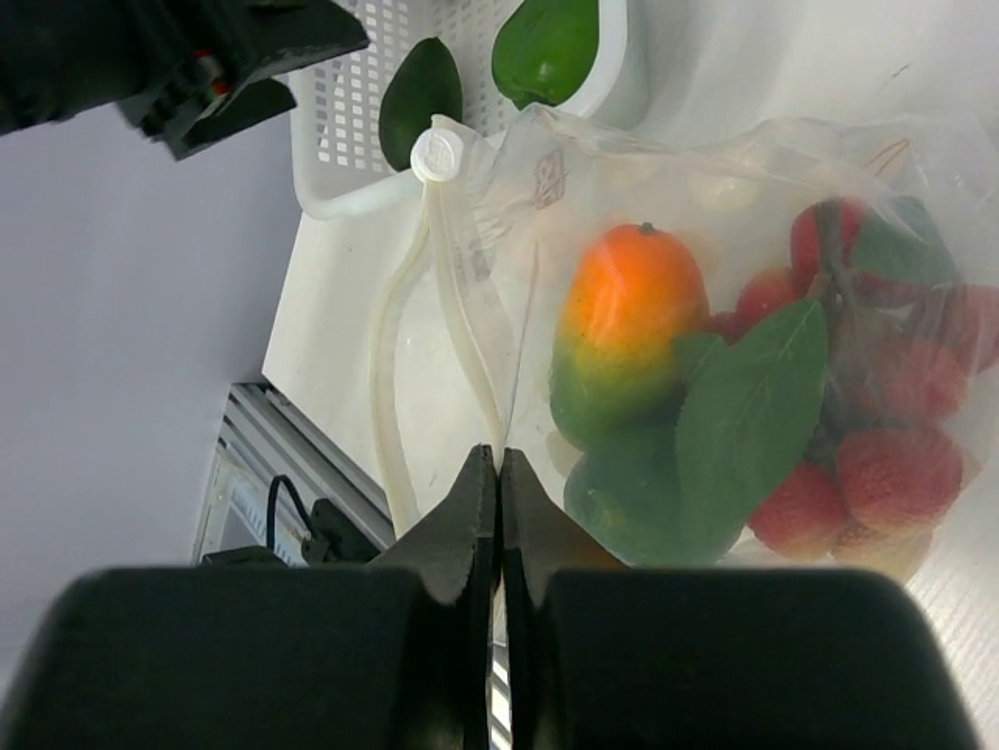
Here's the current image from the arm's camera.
- To centre the green leaf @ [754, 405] by trimming the frame, which side should I trim, left or right?
A) right B) left
- B
- If only the right half of the picture were blacked out, would the green leaf be mostly blacked out too?
A) no B) yes
- B
